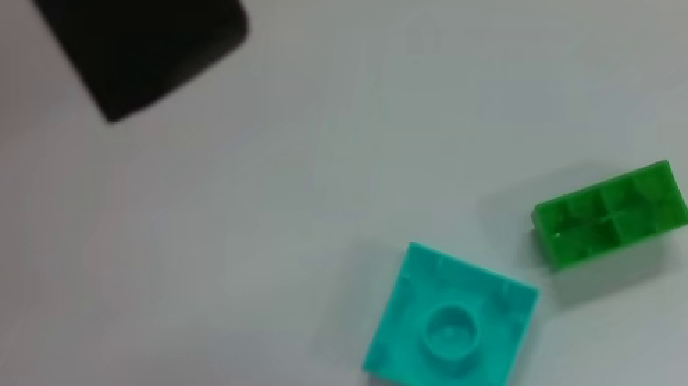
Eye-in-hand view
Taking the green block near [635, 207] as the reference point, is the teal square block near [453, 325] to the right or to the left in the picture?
left
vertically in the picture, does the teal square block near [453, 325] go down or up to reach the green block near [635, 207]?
up
